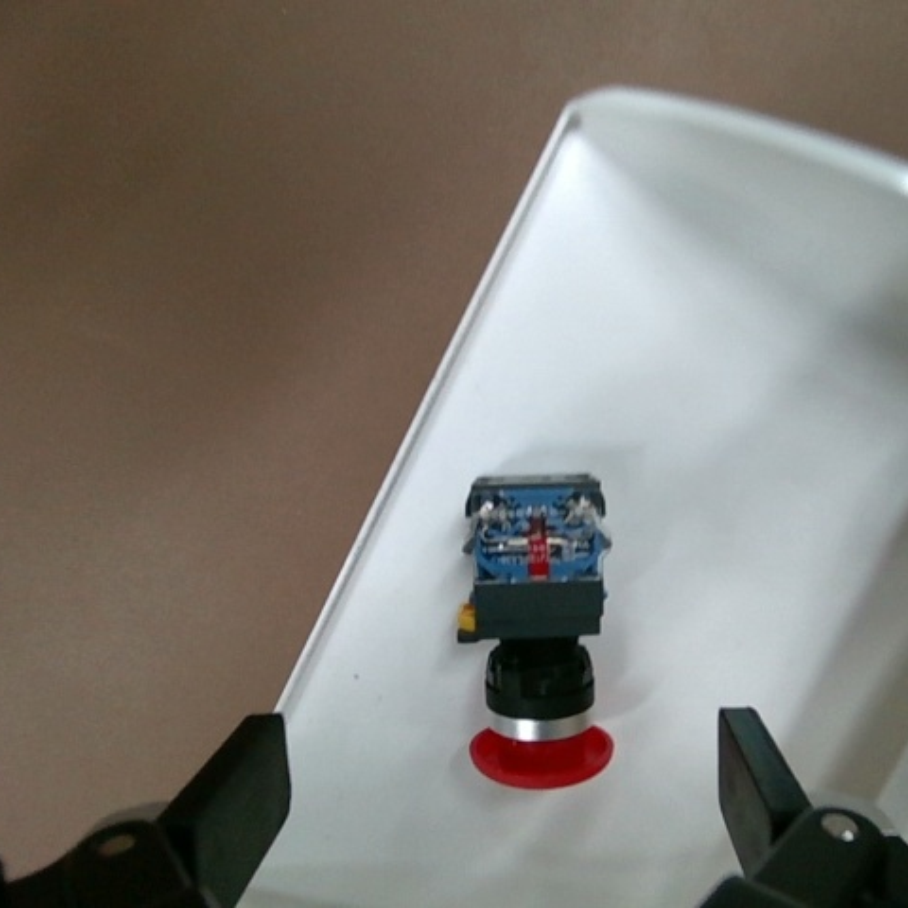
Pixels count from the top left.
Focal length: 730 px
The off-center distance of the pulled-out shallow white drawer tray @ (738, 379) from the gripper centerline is 7.2 cm to the right.
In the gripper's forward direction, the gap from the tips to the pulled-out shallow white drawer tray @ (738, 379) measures 8.1 cm.
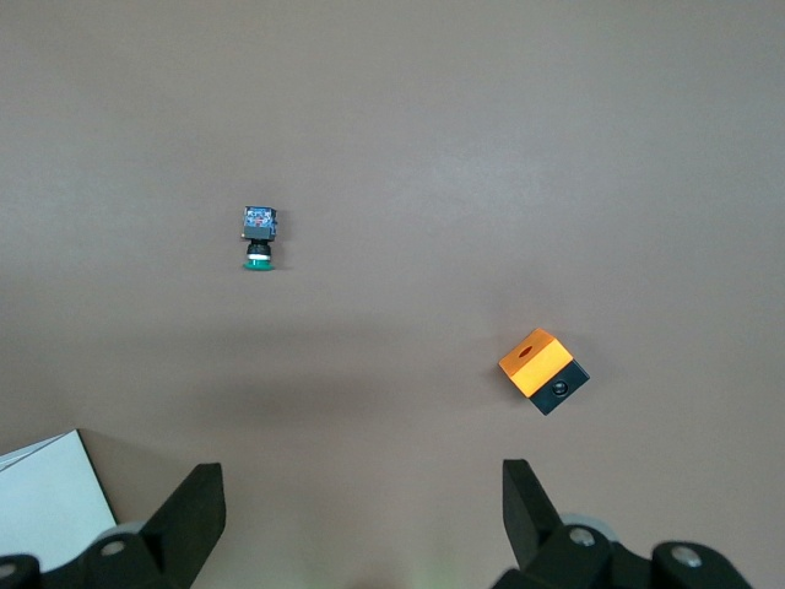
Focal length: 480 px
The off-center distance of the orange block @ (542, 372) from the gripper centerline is 18.9 cm to the right.
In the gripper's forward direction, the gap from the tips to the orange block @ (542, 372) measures 39.0 cm.
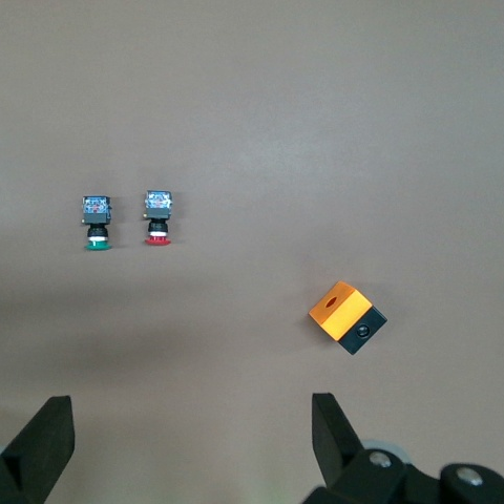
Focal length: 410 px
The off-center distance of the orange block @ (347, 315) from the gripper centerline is 19.3 cm to the right.
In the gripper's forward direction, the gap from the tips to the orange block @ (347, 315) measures 39.6 cm.
